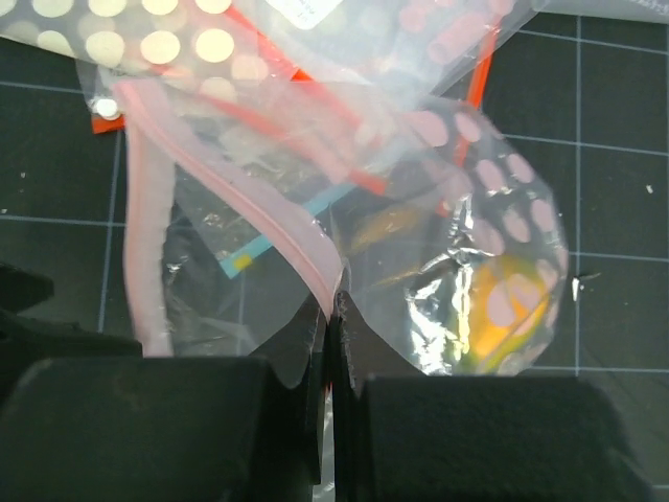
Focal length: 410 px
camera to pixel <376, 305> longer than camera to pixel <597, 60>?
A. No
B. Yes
A.

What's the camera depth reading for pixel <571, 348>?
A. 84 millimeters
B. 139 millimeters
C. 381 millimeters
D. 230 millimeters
C.

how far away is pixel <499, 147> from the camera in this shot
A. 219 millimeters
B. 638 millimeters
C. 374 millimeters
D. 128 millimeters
C.

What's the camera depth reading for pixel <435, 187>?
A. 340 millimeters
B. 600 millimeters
A.

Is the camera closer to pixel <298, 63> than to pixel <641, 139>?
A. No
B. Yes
B.

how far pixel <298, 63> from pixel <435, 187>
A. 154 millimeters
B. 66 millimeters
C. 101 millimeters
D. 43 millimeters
A.

